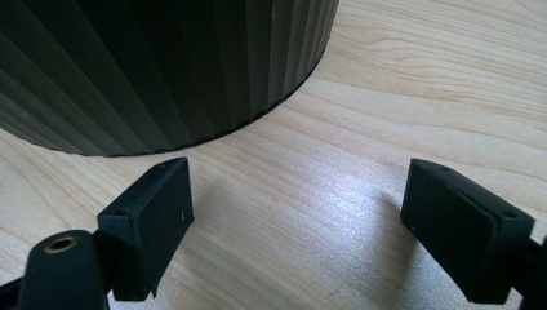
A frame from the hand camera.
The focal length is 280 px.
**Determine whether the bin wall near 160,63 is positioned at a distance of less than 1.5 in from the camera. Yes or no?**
No.

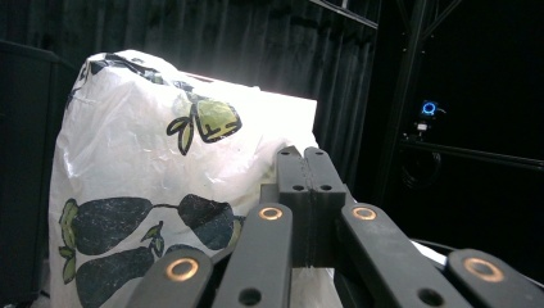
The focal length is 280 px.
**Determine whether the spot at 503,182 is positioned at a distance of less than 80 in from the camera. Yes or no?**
Yes.

